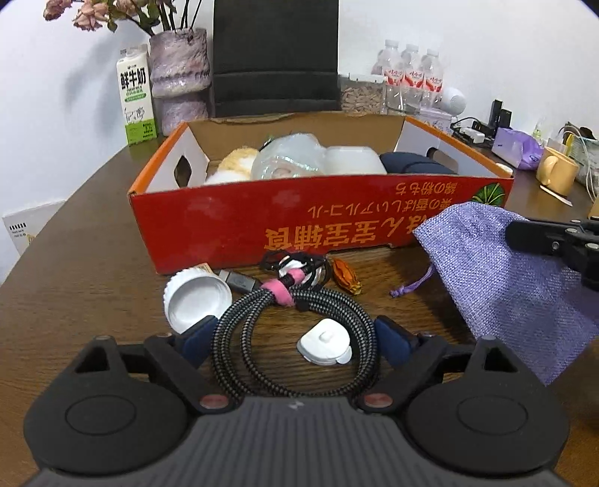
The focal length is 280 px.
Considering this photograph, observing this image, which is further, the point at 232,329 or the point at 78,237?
the point at 78,237

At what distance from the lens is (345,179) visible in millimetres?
172

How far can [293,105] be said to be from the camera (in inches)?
20.53

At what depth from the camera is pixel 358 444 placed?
0.146 feet

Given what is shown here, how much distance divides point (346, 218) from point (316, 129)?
22.8 cm

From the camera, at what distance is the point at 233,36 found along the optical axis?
0.421 metres

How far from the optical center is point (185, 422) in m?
0.049

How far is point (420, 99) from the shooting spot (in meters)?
0.574

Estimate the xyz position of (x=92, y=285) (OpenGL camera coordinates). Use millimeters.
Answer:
(-174, -29, -190)

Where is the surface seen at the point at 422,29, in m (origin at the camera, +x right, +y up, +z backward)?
(0.326, 0.578, -0.501)

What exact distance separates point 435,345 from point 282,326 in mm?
101

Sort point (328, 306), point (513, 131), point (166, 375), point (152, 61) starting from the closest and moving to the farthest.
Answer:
point (166, 375) → point (328, 306) → point (152, 61) → point (513, 131)

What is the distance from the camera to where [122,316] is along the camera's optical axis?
0.169 m

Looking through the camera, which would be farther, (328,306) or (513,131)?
(513,131)

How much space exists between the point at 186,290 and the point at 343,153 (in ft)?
0.727

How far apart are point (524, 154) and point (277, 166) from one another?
0.613 meters

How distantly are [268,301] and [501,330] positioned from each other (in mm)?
139

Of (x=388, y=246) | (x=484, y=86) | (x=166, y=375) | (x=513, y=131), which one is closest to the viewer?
(x=166, y=375)

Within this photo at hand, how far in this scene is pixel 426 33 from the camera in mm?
510

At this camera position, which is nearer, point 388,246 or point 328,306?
point 328,306

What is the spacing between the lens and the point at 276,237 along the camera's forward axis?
193 millimetres

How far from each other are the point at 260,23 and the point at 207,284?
0.530 metres

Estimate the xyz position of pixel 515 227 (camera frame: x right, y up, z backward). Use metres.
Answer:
(0.123, 0.013, -0.122)
